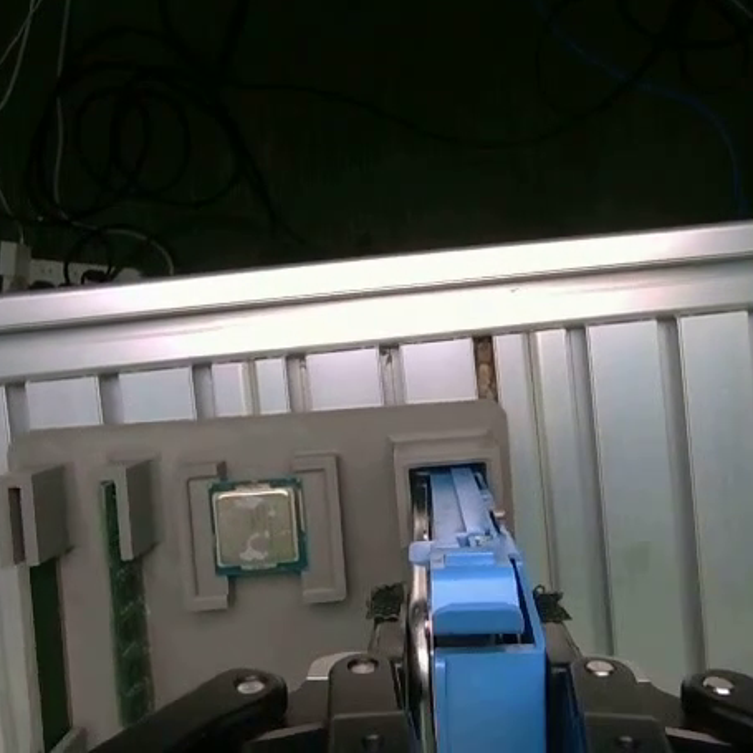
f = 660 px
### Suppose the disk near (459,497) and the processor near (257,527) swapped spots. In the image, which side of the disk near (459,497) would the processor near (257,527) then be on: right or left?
right

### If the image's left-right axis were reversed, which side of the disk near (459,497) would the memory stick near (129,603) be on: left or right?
right

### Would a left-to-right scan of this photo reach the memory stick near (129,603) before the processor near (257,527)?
yes

